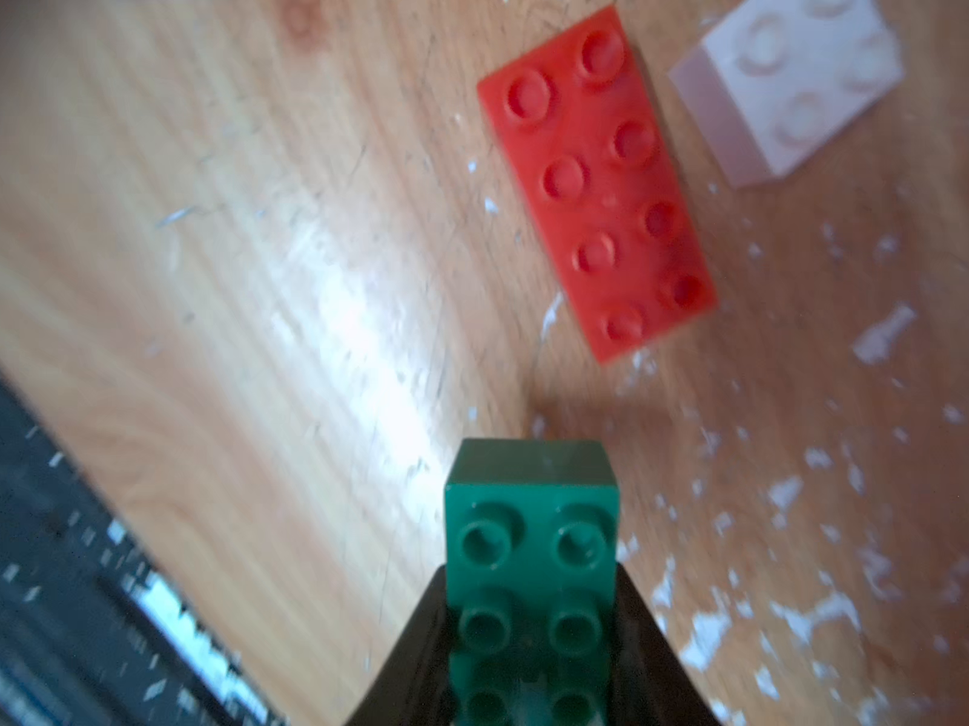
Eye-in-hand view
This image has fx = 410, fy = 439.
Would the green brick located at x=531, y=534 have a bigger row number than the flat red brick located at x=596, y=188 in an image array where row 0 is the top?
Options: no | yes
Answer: yes
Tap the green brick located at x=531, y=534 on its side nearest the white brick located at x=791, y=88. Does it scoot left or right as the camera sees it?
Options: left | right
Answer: left
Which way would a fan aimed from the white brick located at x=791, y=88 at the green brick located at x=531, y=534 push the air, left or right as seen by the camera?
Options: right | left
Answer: left
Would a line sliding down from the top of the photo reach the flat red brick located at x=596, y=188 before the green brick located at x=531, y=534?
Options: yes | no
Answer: yes
